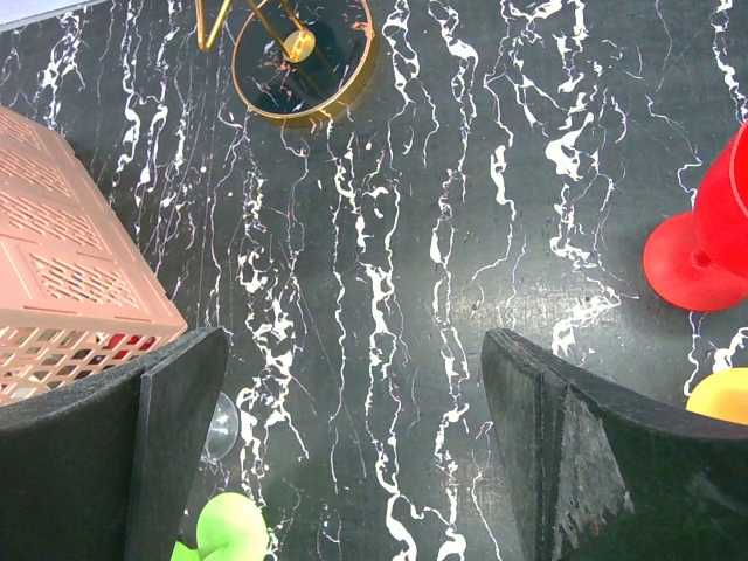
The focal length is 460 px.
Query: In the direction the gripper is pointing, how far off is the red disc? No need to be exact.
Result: 13 cm or so.
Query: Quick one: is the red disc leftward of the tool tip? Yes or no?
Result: No.
